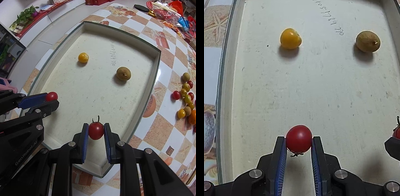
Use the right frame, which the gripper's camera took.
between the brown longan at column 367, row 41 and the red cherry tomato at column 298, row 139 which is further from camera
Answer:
brown longan
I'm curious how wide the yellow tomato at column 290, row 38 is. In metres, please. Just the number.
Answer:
0.022
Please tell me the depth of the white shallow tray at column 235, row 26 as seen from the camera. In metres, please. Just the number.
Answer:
0.165
